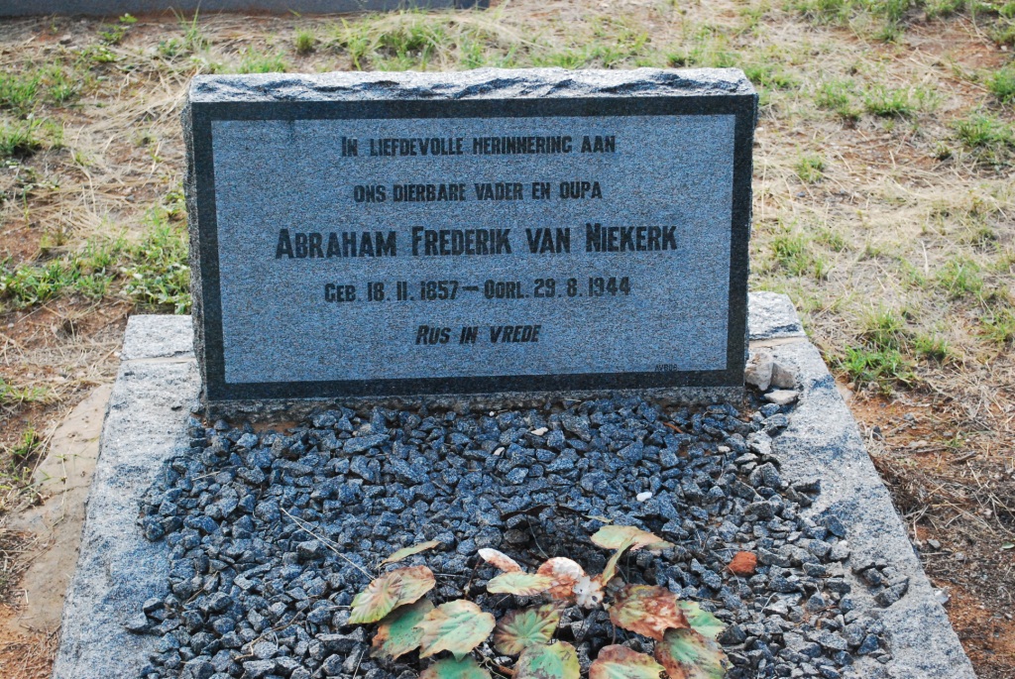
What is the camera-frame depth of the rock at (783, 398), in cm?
247.6
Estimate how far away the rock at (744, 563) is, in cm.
213.3
